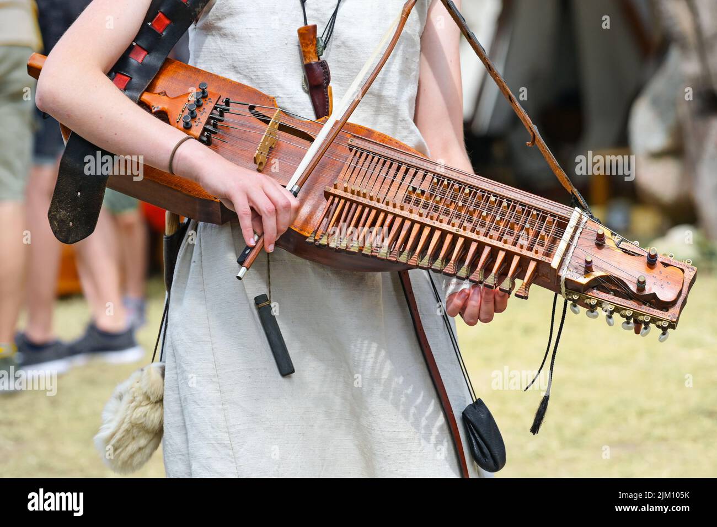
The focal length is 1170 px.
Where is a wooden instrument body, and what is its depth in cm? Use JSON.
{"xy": [425, 230], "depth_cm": 135.0}
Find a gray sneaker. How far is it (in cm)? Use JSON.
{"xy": [106, 346], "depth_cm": 346.8}
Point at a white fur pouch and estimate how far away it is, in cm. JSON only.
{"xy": [133, 421], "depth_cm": 148.7}
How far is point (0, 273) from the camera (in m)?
2.973
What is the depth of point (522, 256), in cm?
132.0
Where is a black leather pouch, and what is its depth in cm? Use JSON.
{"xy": [484, 436], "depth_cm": 148.6}
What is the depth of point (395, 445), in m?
1.454
